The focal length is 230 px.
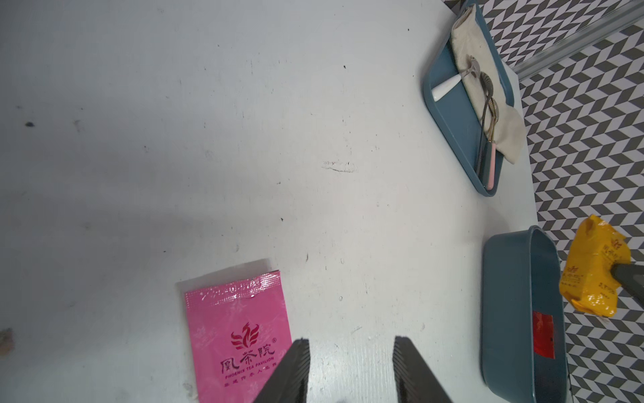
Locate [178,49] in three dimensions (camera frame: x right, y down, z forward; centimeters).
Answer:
(-10.1, -9.8, 14.9)

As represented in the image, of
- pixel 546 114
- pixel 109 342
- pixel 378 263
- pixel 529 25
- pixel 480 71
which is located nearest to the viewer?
pixel 109 342

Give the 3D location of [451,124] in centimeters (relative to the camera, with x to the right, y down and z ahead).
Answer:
(18.9, -12.1, 35.2)

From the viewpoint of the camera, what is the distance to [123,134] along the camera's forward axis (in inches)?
5.01

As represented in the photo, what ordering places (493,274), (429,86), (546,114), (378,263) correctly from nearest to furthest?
(378,263) < (429,86) < (493,274) < (546,114)

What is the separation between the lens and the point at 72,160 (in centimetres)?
11.5

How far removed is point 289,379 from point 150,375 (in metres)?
0.109

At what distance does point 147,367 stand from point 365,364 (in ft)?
0.543

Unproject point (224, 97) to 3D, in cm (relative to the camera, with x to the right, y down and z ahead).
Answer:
(-7.6, -7.4, 16.2)

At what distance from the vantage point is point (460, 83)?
37.7 cm

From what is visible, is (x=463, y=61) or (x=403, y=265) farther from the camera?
(x=463, y=61)

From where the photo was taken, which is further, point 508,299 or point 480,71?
point 480,71

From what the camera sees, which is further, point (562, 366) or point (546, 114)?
point (546, 114)

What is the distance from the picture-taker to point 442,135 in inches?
13.43

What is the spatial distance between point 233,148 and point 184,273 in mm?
83

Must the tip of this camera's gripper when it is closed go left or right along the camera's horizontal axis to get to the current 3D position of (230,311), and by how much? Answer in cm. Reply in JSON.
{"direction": "left", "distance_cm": 6.3}

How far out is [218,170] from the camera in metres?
0.154

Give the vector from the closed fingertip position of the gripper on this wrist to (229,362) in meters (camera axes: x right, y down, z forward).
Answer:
(-0.062, 0.038, 0.043)

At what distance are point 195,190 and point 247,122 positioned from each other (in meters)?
0.061

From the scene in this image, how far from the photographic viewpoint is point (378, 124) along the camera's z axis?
0.261m

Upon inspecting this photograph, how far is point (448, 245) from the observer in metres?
0.315

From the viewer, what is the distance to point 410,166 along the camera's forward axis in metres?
0.287

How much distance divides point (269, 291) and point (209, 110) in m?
0.124

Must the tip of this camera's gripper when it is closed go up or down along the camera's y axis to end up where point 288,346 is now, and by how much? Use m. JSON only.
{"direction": "down", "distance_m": 0.041}

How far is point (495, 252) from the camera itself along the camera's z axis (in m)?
0.351

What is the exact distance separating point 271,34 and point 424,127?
223mm

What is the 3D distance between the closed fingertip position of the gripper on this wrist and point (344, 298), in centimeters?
11.1
